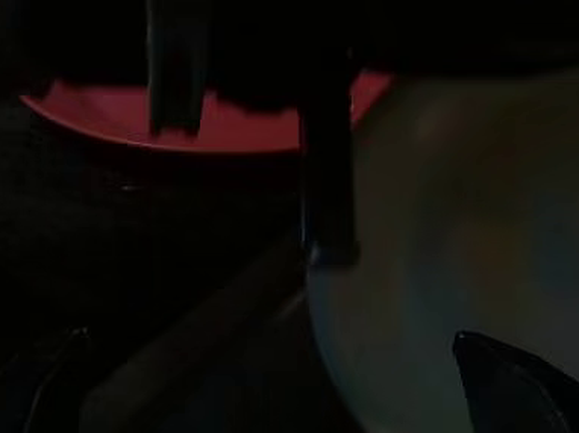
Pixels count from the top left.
(1) What's the front-to-back distance from the surface at (158, 21) to the surface at (372, 341), relative to the camera?
a) 8 centimeters b) 16 centimeters c) 34 centimeters
Solution: a
(2) What's the front-to-back distance from the surface at (488, 394) to the plate at (529, 267), relative to the camera?
a) 11 centimeters b) 7 centimeters
Solution: b
(3) What's the front-to-back distance from the surface at (312, 235) to the surface at (417, 256), relative to the camera?
a) 11 centimeters b) 3 centimeters c) 4 centimeters d) 7 centimeters
Solution: c
